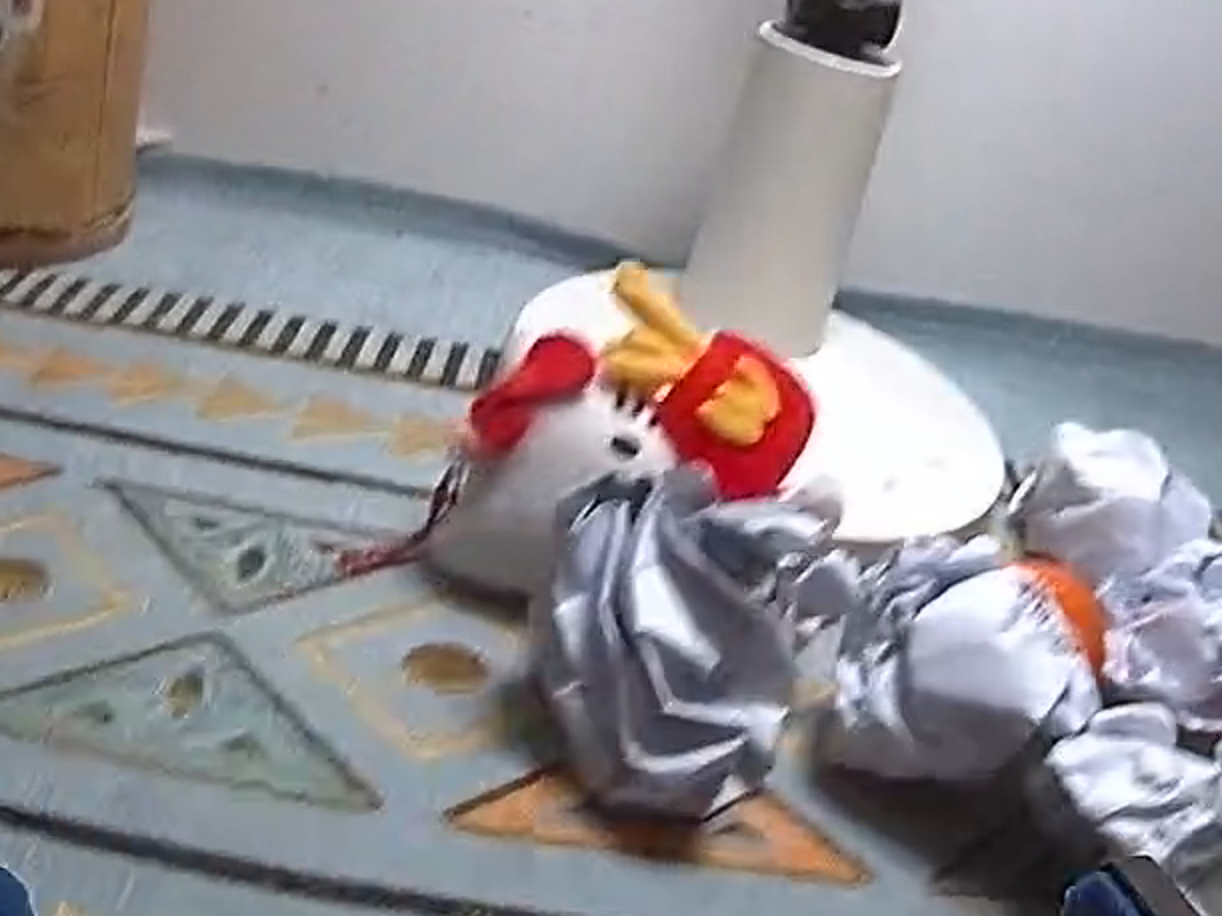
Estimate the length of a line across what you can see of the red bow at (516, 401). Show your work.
Real size ≈ 3.4 cm
Opposite edges: (469, 440), (587, 344)
Apparent size = √((587 − 469)² + (440 − 344)²) = 152 px
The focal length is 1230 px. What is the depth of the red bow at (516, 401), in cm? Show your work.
Distance from the camera = focal length × real size ÷ apparent size = 1230 × 3.4 ÷ 152 = 27.5 cm
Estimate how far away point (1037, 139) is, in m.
0.425
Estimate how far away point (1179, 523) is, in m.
0.313
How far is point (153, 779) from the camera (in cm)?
22.2
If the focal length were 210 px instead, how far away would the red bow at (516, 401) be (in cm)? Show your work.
Distance from the camera = focal length × real size ÷ apparent size = 210 × 3.4 ÷ 152 = 4.7 cm
